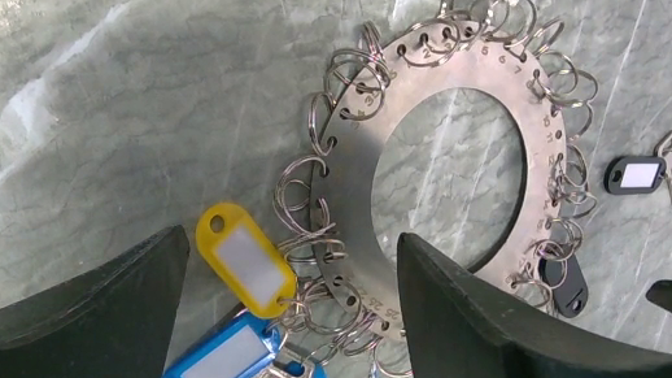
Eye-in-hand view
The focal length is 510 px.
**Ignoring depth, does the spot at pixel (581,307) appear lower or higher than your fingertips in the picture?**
Lower

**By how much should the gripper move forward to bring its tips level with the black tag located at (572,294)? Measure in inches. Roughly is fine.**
2 in

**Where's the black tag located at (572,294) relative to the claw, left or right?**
Right

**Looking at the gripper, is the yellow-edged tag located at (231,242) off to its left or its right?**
Left

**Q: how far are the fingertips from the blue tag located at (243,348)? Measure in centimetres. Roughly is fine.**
6 cm

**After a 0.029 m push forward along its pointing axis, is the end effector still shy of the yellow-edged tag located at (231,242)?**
No

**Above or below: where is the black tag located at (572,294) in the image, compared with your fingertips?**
Below

